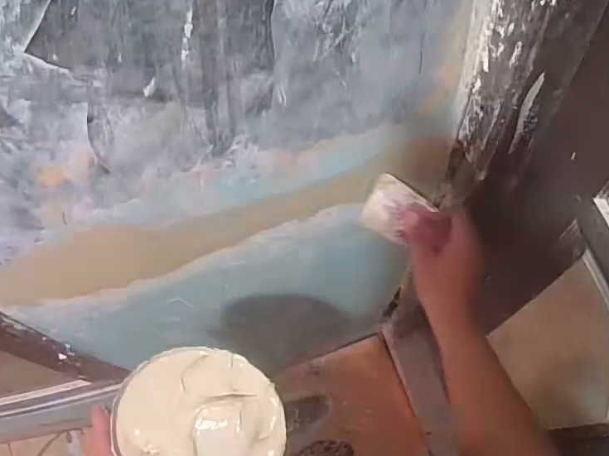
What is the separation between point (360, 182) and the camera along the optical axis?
22.47 inches

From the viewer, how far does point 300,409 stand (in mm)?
1427

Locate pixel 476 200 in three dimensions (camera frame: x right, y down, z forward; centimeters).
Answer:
(20.4, -2.9, 58.1)

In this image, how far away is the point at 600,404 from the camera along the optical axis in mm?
565

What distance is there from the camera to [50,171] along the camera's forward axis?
36.4cm

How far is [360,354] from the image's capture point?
1.47 metres

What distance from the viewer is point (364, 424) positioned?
1.41 m

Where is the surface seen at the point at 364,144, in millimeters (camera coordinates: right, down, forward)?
(59, -81, 494)

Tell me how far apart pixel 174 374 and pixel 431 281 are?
0.28 meters

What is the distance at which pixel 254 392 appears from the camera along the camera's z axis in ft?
1.43

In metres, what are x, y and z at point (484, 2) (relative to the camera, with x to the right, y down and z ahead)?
(0.150, -0.177, 0.366)

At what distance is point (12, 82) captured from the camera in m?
0.27

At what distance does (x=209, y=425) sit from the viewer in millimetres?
419
